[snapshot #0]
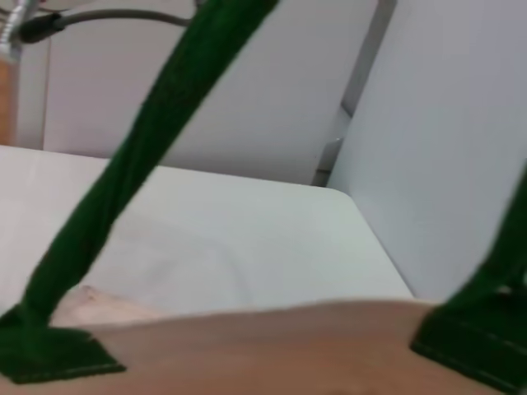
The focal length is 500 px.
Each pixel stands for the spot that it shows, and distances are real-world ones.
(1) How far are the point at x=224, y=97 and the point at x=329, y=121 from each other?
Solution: Looks like 166 mm.
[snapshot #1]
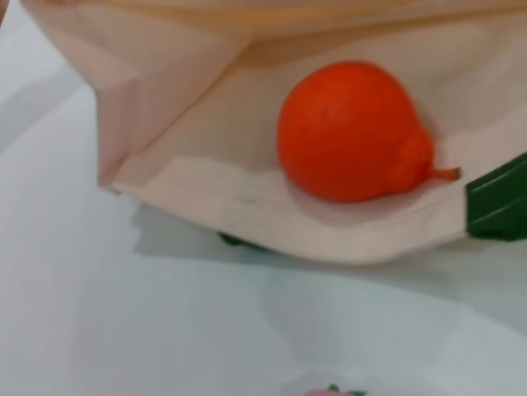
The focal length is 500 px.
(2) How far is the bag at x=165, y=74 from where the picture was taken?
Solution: I'd say 325 mm.
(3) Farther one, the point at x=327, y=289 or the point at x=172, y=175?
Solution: The point at x=172, y=175 lies farther out.
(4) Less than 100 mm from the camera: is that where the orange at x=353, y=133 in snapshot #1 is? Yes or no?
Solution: no
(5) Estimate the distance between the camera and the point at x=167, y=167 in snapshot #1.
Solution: I'd say 331 mm.
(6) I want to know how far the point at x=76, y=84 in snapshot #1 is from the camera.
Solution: Roughly 464 mm.
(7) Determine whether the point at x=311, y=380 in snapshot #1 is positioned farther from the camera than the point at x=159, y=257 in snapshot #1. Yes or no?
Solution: no
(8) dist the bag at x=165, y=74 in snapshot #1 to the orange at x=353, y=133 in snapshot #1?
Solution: approx 135 mm
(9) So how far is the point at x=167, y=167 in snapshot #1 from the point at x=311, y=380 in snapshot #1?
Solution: Looks like 166 mm.
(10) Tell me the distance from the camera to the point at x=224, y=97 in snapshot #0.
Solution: Somewhere near 653 mm.
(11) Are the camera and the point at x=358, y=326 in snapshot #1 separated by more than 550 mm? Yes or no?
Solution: no
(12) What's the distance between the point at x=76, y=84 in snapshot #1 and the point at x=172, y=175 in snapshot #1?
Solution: Just about 199 mm.
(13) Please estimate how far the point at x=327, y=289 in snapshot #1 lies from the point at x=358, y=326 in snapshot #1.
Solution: About 27 mm, straight-line.
